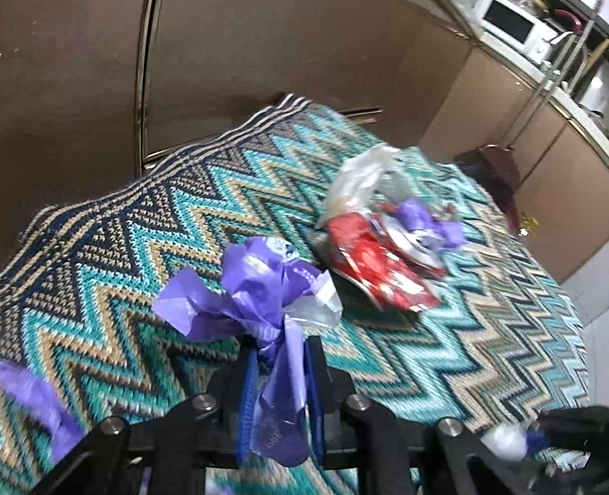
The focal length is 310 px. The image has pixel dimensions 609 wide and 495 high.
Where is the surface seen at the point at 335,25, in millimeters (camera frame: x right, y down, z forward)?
(49, -307, 339)

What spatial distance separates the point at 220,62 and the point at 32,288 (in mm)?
270

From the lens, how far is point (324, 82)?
16.94 inches

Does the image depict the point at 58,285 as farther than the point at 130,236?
No

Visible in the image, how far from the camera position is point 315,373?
9.3 cm

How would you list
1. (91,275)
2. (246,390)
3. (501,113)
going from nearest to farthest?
(246,390)
(91,275)
(501,113)

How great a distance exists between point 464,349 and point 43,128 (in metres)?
0.387

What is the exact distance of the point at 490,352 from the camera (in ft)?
0.726

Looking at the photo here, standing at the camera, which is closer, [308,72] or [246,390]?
[246,390]

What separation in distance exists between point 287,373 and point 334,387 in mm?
18

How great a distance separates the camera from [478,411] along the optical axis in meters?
0.180

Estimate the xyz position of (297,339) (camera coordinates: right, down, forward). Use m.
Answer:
(-0.002, 0.032, 0.105)

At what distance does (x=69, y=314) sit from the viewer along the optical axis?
13.1cm

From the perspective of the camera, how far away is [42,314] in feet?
0.401

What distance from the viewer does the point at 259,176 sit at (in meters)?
0.259

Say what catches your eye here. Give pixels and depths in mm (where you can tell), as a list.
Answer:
- purple scrap [423,220]: 253 mm
- clear plastic bag [361,173]
- zigzag-patterned woven mat [128,247]: 168 mm
- red crumpled wrapper [378,262]: 198 mm

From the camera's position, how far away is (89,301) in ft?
0.460

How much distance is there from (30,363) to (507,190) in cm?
117.8
